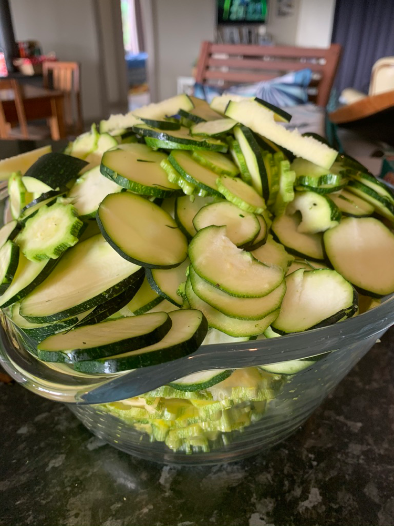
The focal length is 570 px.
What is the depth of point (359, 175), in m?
0.904
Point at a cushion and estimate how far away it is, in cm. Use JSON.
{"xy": [265, 89], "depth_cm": 202.2}
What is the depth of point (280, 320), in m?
0.727
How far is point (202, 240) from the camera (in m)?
0.743
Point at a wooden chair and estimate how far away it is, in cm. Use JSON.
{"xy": [268, 65], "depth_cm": 230.0}
